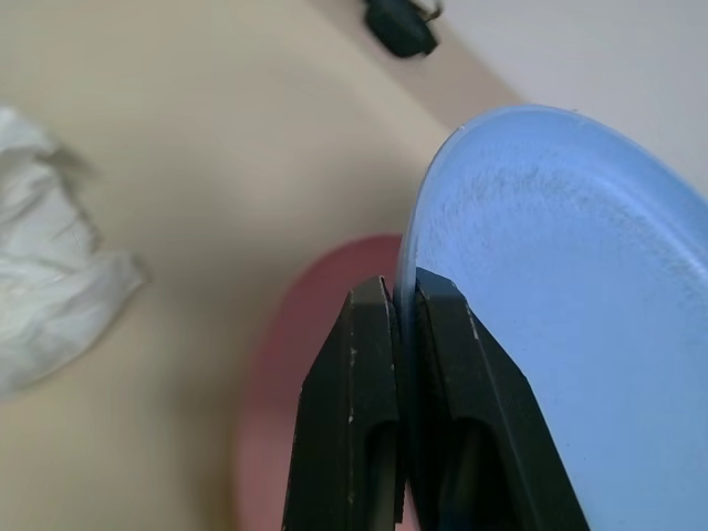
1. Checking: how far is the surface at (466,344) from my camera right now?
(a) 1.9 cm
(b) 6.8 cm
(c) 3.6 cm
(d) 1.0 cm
(b)
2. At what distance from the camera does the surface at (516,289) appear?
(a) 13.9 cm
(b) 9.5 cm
(a)
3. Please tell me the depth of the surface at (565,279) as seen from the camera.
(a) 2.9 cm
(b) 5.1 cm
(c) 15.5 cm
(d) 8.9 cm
(c)
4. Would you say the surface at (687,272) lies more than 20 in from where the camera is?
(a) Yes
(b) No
(b)
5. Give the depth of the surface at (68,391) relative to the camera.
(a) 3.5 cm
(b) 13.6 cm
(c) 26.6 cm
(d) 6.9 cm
(b)
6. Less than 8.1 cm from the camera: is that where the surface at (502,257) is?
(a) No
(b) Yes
(a)
